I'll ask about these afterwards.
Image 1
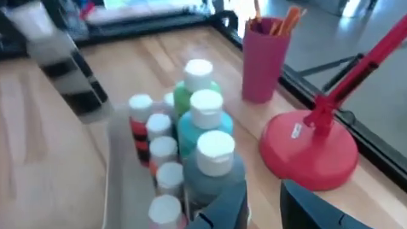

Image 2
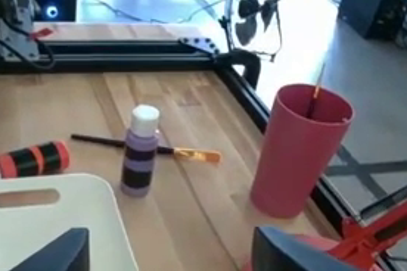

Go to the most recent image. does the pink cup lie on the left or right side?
right
